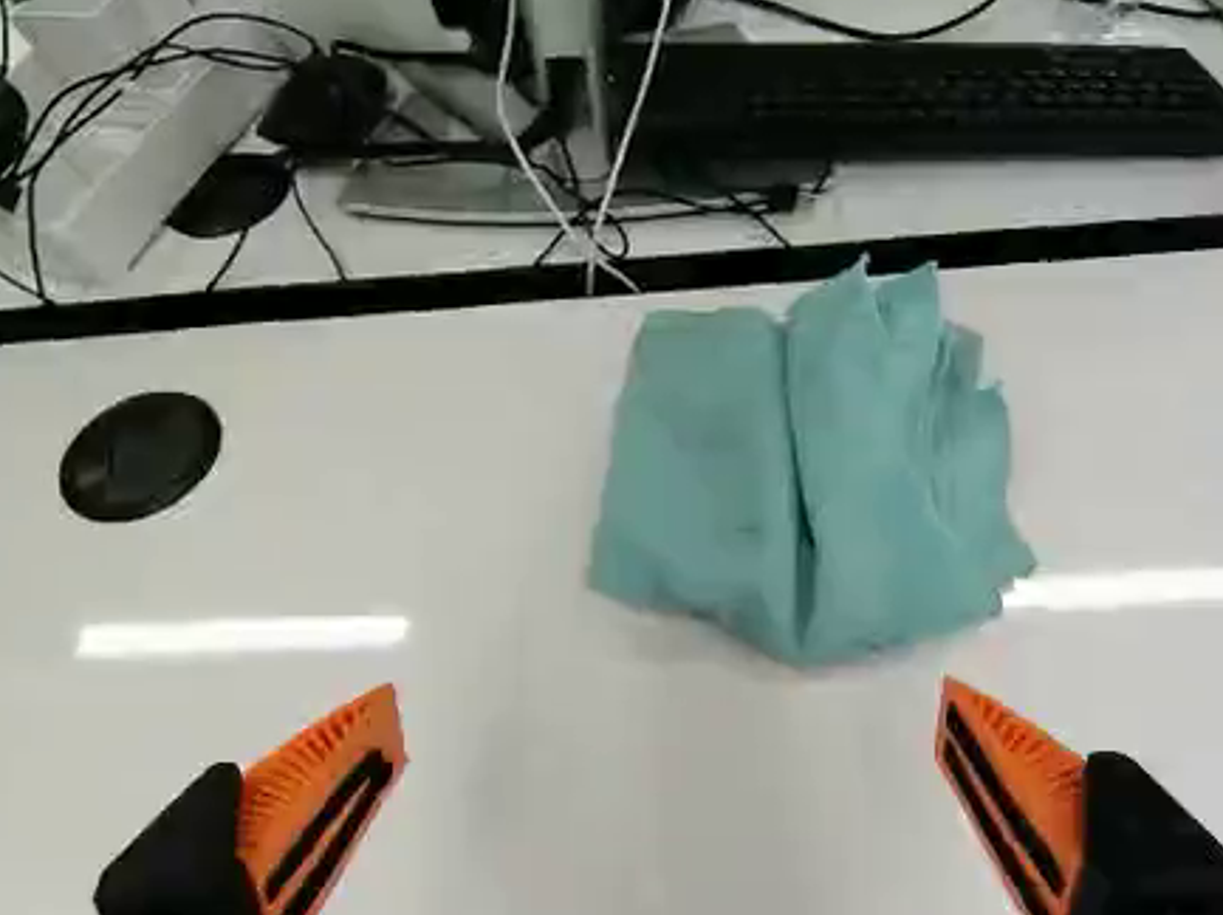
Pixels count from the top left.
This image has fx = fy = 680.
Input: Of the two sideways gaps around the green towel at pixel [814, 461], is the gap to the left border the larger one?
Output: Yes
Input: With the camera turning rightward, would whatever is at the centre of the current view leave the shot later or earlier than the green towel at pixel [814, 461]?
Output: Earlier
